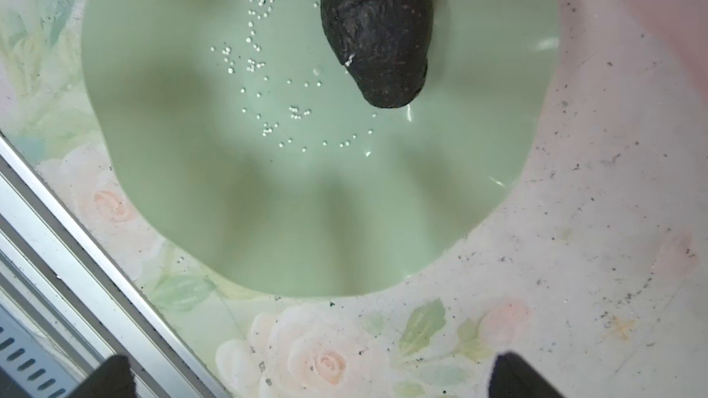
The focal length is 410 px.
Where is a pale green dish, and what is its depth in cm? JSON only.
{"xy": [313, 192], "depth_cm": 26.5}
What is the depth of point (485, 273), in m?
0.304
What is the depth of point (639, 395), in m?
0.340
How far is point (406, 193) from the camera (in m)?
0.246
